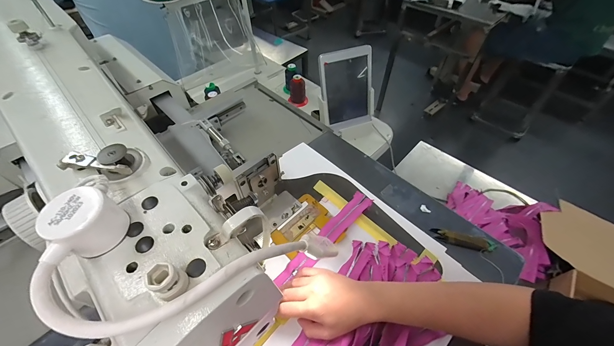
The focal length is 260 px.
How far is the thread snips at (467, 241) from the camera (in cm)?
46.6
